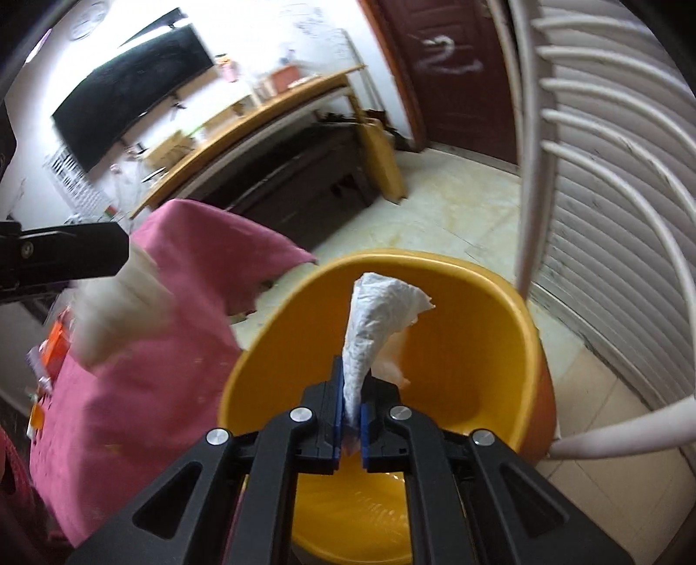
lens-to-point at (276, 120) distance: 0.84 metres
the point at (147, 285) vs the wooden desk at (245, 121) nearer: The point at (147, 285)
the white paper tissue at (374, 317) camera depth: 0.09 metres
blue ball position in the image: No blue ball visible
